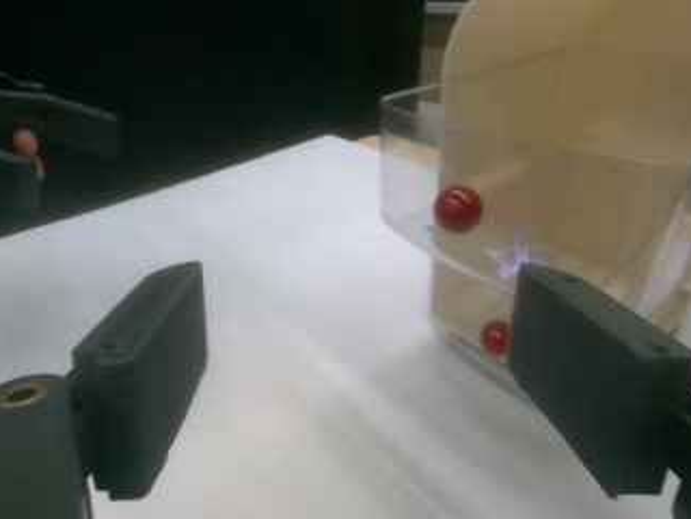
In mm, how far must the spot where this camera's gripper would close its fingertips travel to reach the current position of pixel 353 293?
254

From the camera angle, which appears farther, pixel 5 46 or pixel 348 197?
pixel 5 46

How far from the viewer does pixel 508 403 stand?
275 mm

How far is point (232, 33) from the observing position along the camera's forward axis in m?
0.950

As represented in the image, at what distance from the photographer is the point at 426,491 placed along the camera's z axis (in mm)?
231

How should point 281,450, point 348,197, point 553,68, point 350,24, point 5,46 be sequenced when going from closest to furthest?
point 281,450 → point 553,68 → point 348,197 → point 5,46 → point 350,24

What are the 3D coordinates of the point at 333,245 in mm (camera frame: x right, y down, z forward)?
(-12, -13, 427)

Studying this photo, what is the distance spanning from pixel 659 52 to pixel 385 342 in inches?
9.02

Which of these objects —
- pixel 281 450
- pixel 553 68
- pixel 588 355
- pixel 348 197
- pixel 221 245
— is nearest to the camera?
pixel 588 355

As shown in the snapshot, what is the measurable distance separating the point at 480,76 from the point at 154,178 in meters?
0.846

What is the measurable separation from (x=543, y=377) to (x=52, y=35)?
35.65 inches

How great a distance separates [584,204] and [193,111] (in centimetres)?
94.1

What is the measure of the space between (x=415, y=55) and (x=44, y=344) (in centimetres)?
132.1

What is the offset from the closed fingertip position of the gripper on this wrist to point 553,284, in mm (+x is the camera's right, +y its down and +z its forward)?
(38, -2, -22)

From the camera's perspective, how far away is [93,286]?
380mm

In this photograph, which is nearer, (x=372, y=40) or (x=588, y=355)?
(x=588, y=355)

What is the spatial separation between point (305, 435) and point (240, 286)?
0.505 ft

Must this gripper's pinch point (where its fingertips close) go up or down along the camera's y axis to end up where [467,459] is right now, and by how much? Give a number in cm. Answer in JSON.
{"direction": "down", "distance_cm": 9.6}

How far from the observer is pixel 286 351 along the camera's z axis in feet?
1.027

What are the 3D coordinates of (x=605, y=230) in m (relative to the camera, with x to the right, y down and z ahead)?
(0.079, -0.009, 0.148)

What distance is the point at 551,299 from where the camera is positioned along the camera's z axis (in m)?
0.088

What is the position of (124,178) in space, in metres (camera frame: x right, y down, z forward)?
(-0.438, -0.160, 0.898)

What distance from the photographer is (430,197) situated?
19.5 centimetres

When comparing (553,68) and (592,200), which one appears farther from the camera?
(553,68)

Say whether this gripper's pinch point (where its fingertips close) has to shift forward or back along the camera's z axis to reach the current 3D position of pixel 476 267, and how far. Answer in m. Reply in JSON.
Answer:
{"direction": "forward", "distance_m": 0.075}

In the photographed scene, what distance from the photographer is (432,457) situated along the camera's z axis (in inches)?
9.73

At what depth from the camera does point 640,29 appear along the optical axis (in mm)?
267
